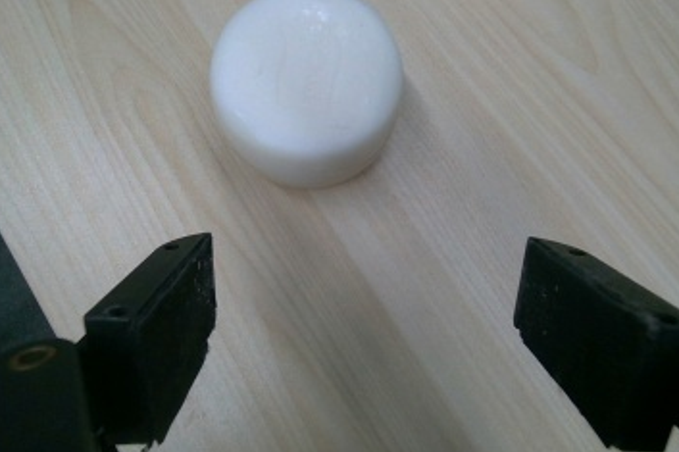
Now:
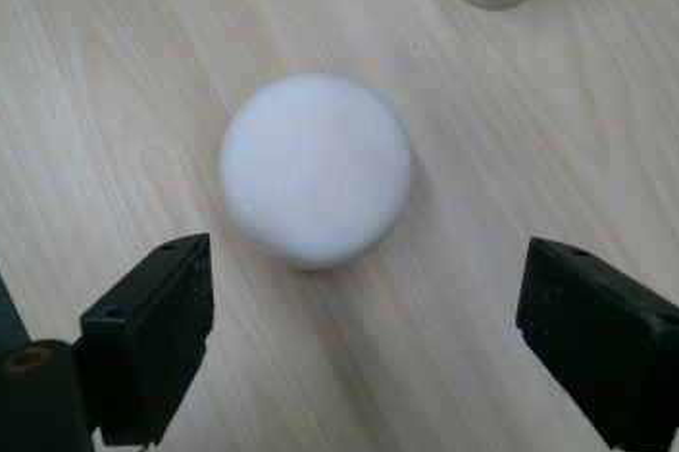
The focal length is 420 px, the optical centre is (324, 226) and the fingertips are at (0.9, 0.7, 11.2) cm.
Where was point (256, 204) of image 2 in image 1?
[250, 110]
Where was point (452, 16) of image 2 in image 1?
out of view
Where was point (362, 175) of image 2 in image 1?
[352, 73]
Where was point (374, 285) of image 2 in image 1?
[377, 206]
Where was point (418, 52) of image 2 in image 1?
out of view
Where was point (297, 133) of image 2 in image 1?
[283, 39]
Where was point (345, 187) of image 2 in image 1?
[336, 85]
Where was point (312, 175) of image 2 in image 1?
[303, 76]
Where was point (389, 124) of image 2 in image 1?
[376, 24]
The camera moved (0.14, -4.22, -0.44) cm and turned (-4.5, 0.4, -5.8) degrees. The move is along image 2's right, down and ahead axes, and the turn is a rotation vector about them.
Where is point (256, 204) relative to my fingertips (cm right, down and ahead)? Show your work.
Same point in image 1: (250, 110)
Lens distortion: small
Without the rotation = (250, 110) rotated by (4.5, -0.4, 5.8) degrees = (259, 66)
Shift in y = 66 - 204 = -138 px
Pixels from centre = 66 - 226 = -160 px
Depth = (focal length * move down - pixels from centre * move ahead) / shift = (420 * (-4.22) - (-160) * (-0.44)) / (-138) = (-1772.4 - 70.4) / (-138) = -1842.8 / (-138) = 13.4 cm
Right of the camera = (x - centre x) * depth / focal length = (256 - 324) * 13.4 / 420 = -2.2 cm
Down from the camera = (y - centre y) * depth / focal length = (204 - 226) * 13.4 / 420 = -0.7 cm
From the fingertips = (right, down, depth) - fingertips = (-2.2, -0.7, 13.4) - (0.9, 0.7, 11.2) = (-3.1, -1.4, 2.2) cm
Would the fingertips close on that exact spot? no
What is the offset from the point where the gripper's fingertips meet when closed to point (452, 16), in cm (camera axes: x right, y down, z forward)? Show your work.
Same point in image 1: out of view, so can't triangulate
Depth by eye ~ 17.8 cm
Right of the camera = (x - centre x) * depth / focal length = (452 - 324) * 17.8 / 420 = 5.4 cm
Down from the camera = (y - centre y) * depth / focal length = (16 - 226) * 17.8 / 420 = -8.9 cm
From the fingertips = (right, down, depth) - fingertips = (5.4, -8.9, 17.8) - (0.9, 0.7, 11.2) = (4.5, -9.6, 6.6) cm
Would the fingertips close on that exact spot? no
